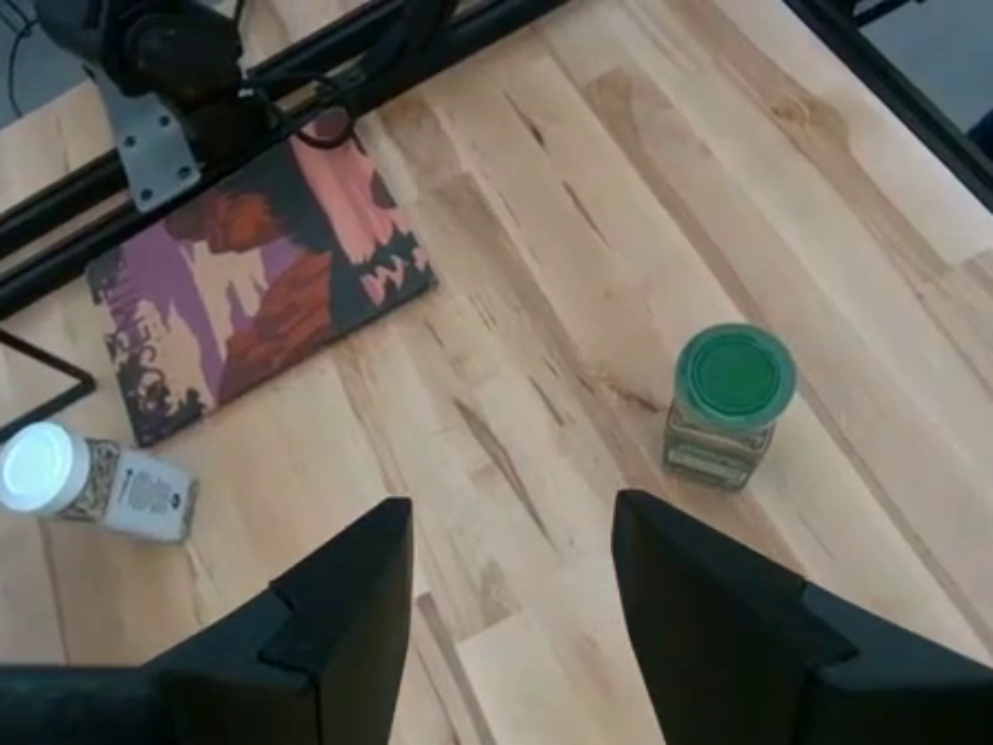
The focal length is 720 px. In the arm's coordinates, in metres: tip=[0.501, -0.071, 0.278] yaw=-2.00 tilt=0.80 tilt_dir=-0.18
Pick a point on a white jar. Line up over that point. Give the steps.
White jar: at (91, 477)
Spot straight below the gripper: (617, 658)
Offset right in the picture ≈ -0.242 m
Offset up in the picture ≈ 0.082 m
Picture right, in the arm's axes = (cos(yaw), sin(yaw)) = (cos(-2.00), sin(-2.00)) = (-0.416, -0.909)
Picture up, in the arm's axes = (-sin(yaw), cos(yaw)) = (0.909, -0.416)
Move = offset right × picture right + offset up × picture up = -0.242 × (-0.416, -0.909) + 0.082 × (0.909, -0.416) = (0.175, 0.186) m
New position = tip + move = (0.501, -0.071) + (0.175, 0.186) = (0.676, 0.115) m
Length of the move = √(0.175² + 0.186²) = 0.255 m
Lined up already (within 0.02 m)? 0.255 ≥ 0.02, so no
